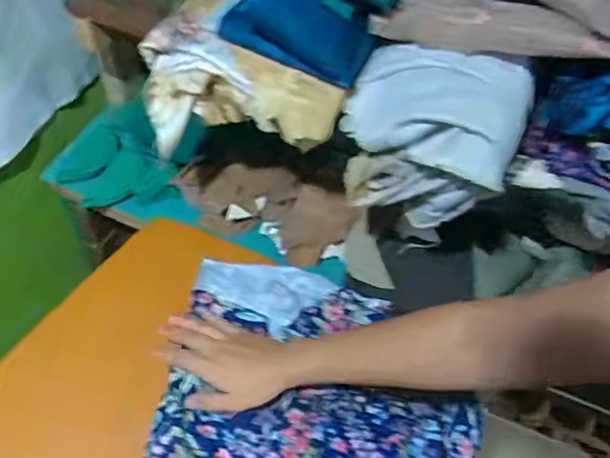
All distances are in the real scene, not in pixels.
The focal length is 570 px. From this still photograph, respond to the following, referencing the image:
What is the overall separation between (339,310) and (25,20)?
2.031ft

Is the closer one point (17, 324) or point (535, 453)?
point (17, 324)

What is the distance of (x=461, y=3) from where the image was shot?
22.25 inches

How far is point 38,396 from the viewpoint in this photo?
72.4 centimetres

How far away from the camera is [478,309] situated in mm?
444

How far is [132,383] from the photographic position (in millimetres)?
778

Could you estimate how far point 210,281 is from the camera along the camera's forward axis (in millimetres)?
678

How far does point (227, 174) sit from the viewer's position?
904mm

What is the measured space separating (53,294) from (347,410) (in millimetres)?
696

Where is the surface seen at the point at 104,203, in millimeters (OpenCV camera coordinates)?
(-310, -39, 884)

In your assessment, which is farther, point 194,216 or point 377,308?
point 194,216

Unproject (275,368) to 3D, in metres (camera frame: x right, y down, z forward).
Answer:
(-0.029, 0.135, 0.553)

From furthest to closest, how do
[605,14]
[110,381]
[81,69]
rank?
1. [81,69]
2. [110,381]
3. [605,14]

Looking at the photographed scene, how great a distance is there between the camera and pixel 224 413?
57.3 centimetres

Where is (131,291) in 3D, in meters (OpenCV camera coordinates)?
(-0.229, 0.083, 0.753)

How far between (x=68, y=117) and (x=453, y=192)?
736 millimetres

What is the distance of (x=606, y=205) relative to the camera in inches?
23.98

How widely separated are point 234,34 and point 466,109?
0.267 meters

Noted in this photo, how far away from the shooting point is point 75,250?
106.6cm

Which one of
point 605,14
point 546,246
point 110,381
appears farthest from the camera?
point 546,246

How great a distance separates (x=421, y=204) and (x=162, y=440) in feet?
1.242

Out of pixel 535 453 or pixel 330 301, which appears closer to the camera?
pixel 330 301

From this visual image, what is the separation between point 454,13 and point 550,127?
15.3 cm
